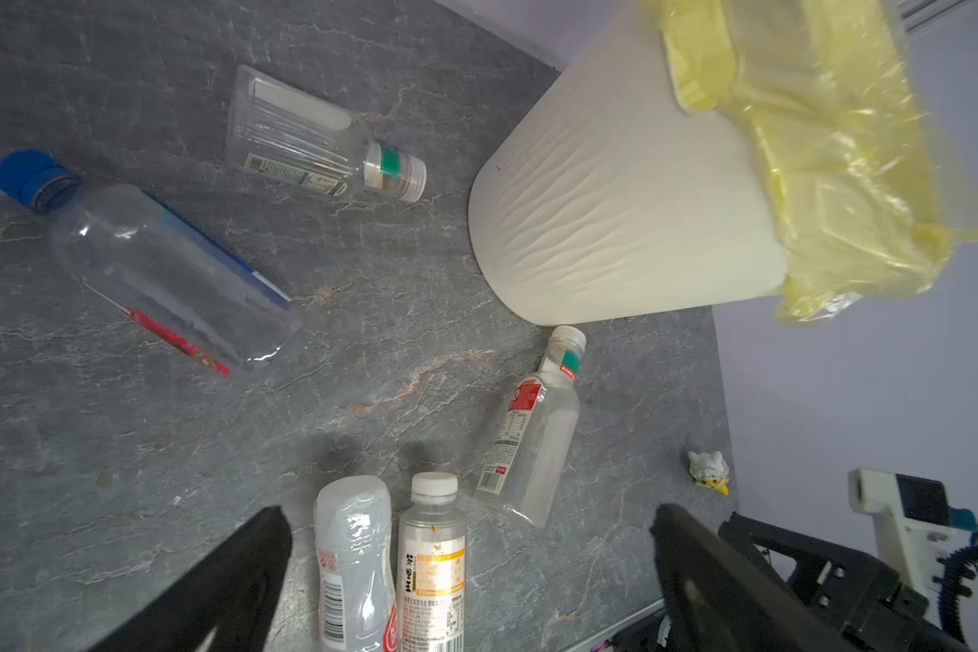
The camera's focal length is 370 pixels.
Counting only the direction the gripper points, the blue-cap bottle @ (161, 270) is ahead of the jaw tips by 152 millimetres.
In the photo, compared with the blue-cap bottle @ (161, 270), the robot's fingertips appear lower.
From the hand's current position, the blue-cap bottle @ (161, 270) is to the left.
